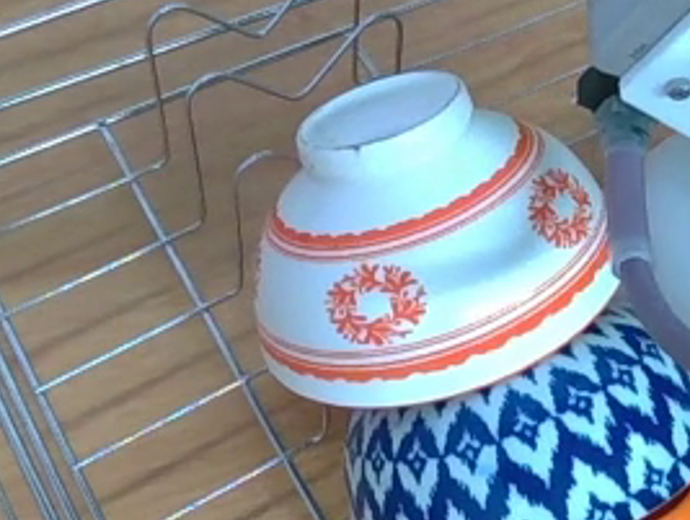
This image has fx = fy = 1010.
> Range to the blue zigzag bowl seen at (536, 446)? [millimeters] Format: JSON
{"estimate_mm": 250}
